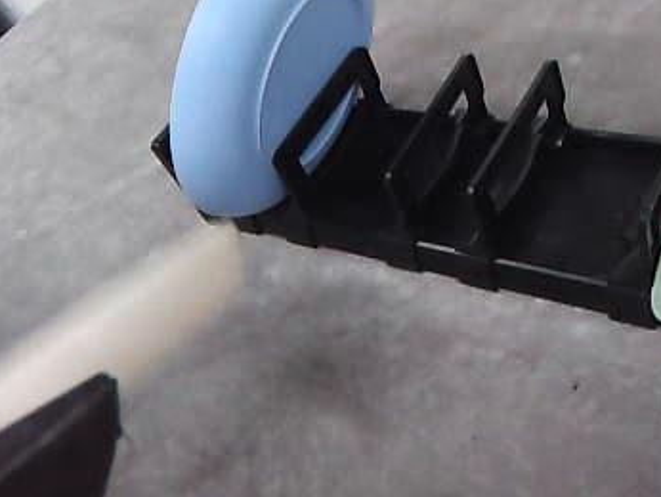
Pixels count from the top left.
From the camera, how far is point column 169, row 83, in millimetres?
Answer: about 765 millimetres
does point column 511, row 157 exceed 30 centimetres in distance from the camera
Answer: yep
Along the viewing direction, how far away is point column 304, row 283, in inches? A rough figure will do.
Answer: about 21 inches
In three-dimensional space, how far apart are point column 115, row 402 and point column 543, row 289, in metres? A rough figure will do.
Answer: about 0.36 metres
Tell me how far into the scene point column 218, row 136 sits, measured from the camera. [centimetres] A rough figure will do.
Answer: about 47 centimetres
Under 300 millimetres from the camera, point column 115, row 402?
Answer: yep
